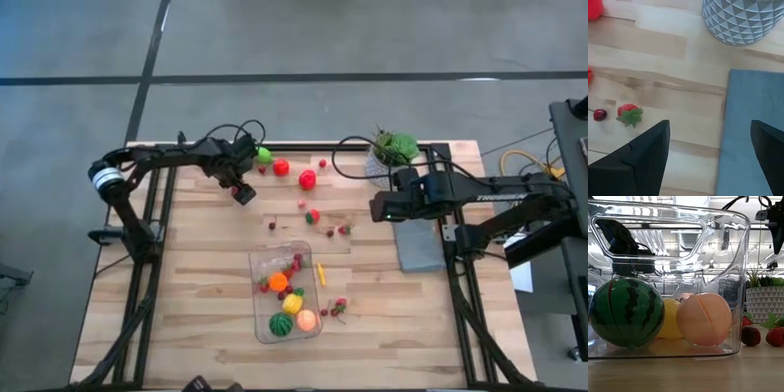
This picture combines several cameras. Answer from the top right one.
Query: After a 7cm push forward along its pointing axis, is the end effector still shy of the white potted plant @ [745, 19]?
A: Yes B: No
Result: A
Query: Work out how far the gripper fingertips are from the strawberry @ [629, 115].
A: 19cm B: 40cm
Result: A
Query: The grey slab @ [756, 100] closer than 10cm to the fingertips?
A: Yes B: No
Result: B
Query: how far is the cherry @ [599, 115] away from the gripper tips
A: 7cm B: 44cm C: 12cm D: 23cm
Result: D
